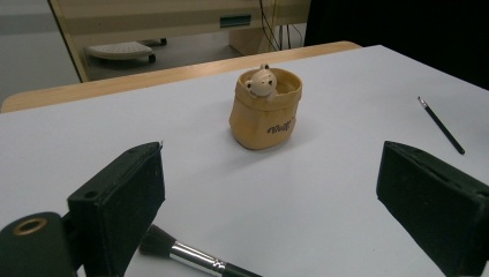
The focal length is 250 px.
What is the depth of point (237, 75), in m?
0.47
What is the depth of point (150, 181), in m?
0.08
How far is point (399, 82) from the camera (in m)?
0.49
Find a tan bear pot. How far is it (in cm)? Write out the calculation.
Location: (262, 118)
Edges: (235, 103), (296, 114)
Size in the image = sqrt((296 - 235)^2 + (114 - 103)^2) = 62 px
True size ≈ 7.5 cm
Distance from the camera = focal length * true size / size in the image = 250 * 7.5 / 62 = 30.2 cm
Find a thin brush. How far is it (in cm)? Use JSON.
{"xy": [160, 245], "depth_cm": 20.6}
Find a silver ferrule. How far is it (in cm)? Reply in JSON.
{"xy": [187, 255], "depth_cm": 20.4}
